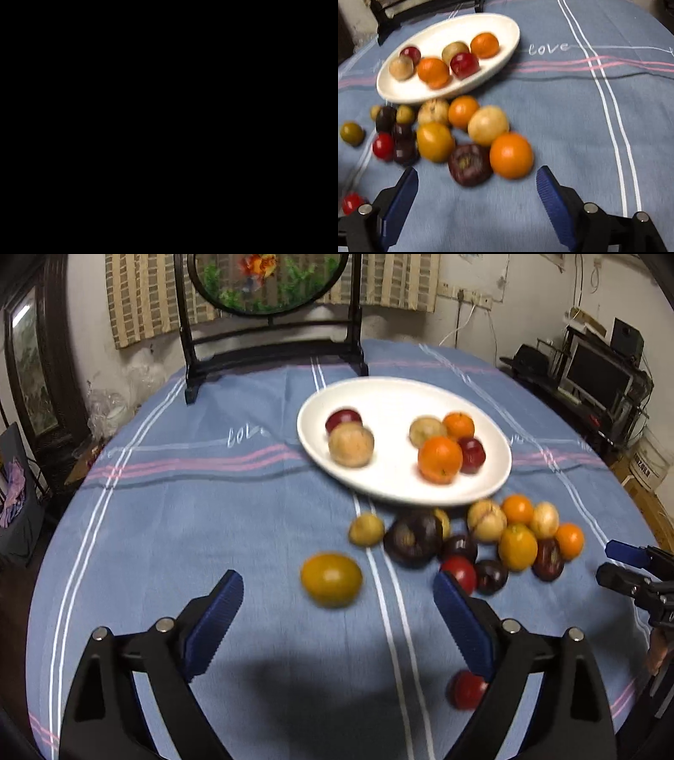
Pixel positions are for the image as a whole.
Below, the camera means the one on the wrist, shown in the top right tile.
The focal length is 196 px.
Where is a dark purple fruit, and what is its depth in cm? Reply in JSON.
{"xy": [469, 163], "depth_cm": 16.8}
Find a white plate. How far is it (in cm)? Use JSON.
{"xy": [500, 26], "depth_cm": 32.7}
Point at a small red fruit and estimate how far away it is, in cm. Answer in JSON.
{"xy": [352, 202], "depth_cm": 16.4}
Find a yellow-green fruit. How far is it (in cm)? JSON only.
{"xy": [352, 133], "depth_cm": 24.3}
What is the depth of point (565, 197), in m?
0.08
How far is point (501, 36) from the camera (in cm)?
31.9
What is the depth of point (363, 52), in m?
0.55
